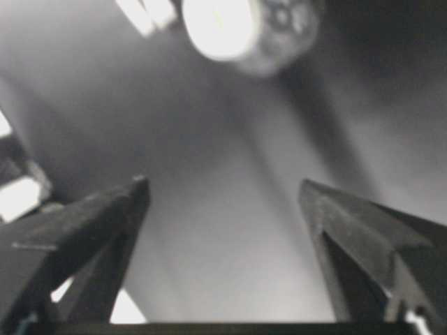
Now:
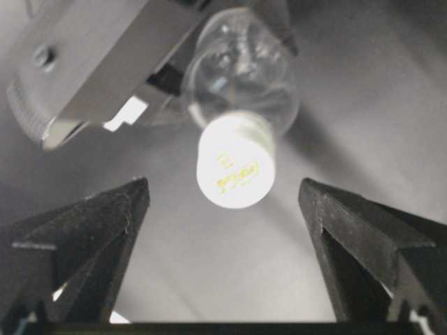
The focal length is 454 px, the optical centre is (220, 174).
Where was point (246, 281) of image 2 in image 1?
[230, 262]
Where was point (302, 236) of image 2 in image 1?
[293, 228]
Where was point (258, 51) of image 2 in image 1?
out of view
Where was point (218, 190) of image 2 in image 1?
[200, 37]
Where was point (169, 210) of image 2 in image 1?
[178, 165]
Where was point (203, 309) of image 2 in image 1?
[182, 281]
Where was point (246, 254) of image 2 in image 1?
[237, 232]
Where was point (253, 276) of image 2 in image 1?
[237, 258]
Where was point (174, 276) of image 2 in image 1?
[164, 235]
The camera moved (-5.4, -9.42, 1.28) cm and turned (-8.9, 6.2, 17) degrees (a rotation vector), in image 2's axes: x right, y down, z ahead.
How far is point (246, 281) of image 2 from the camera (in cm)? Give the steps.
In image 1: (230, 262)
Lens distortion: small
Corrected for the turn = (230, 262) rotated by (8.9, -6.2, -17) degrees = (196, 192)
Parallax in y = 192 - 281 = -89 px
Pixels from centre = 192 - 174 = 18 px
Depth = (focal length × move down - pixels from centre × move ahead) / parallax = (454 × (-9.42) - 18 × 1.28) / (-89) = (-4276.68 - 23.04) / (-89) = -4299.72 / (-89) = 48.3 cm
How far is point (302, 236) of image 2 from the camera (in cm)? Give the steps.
In image 1: (293, 228)
Lens distortion: small
Corrected for the turn = (293, 228) rotated by (8.9, -6.2, -17) degrees = (246, 142)
Parallax in y = 142 - 236 = -94 px
Pixels from centre = 142 - 174 = -32 px
Depth = (focal length × move down - pixels from centre × move ahead) / parallax = (454 × (-9.42) - (-32) × 1.28) / (-94) = (-4276.68 - (-40.96)) / (-94) = -4235.72 / (-94) = 45.1 cm
